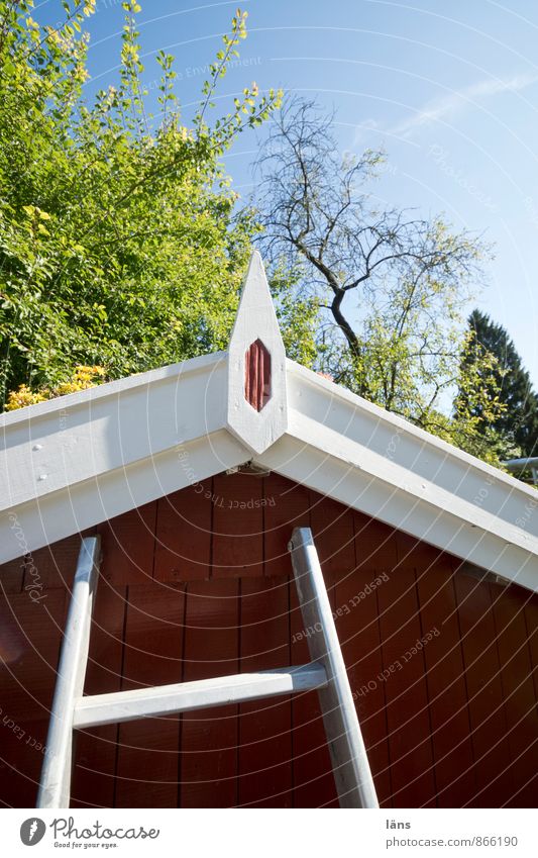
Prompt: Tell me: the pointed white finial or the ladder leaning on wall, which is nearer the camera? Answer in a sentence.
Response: It looks like the ladder leaning on wall is nearer.

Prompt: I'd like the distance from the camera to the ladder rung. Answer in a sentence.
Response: Its depth is about 0.733 m.

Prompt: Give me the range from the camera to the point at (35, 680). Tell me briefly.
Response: Somewhere near 0.906 m.

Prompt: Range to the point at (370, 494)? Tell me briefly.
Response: About 0.972 m.

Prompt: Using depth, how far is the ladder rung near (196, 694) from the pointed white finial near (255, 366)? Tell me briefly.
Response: Looks like 0.493 m.

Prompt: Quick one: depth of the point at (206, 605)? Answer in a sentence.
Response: Its depth is about 1.005 m.

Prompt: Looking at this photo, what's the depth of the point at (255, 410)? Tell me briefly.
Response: Roughly 0.853 m.

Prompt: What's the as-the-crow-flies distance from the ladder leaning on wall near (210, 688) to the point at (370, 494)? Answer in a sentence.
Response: My estimate is 0.427 m.

